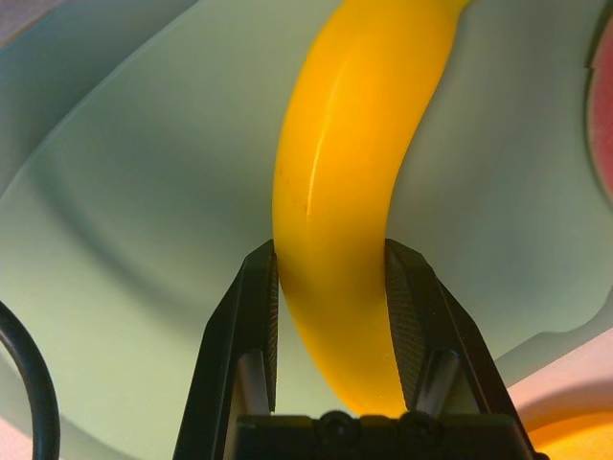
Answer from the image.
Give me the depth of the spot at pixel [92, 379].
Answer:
14.9 centimetres
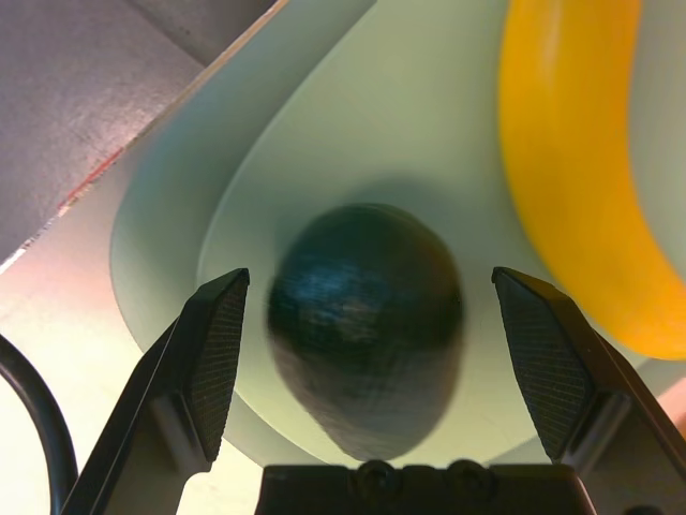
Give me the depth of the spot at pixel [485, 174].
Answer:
14.8 centimetres
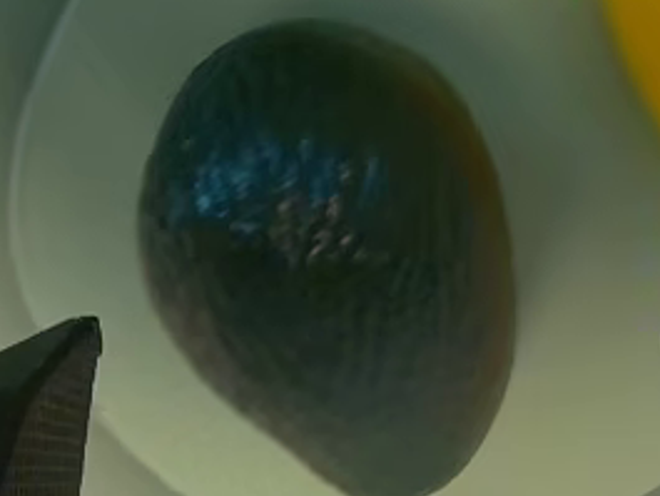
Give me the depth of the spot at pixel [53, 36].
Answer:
17.2 centimetres
